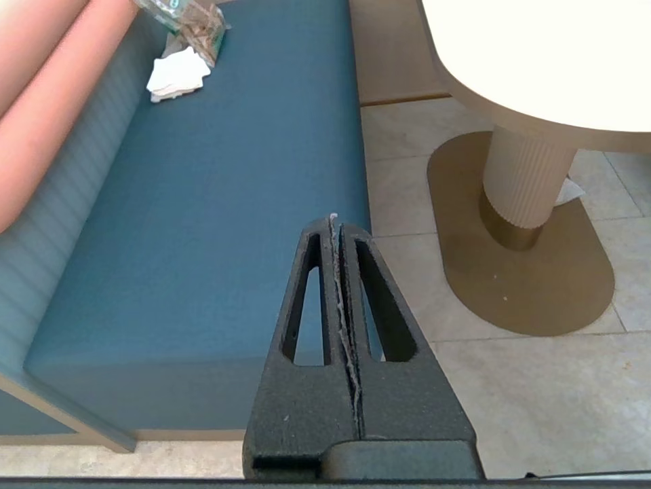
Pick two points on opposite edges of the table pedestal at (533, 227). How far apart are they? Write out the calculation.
Real size ≈ 40.0 cm
Endpoints: (442, 256), (585, 212)
Size in pixels = √((585 - 442)² + (256 - 212)²) = 150 px
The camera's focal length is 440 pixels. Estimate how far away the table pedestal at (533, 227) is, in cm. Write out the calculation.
Distance from the camera = focal length · real size / size in pixels = 440 · 40.0 / 150 = 117.3 cm
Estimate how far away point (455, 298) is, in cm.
108.0
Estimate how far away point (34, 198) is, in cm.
75.7
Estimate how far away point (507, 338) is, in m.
1.004
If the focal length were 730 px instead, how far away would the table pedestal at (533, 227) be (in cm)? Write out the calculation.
Distance from the camera = focal length · real size / size in pixels = 730 · 40.0 / 150 = 194.7 cm
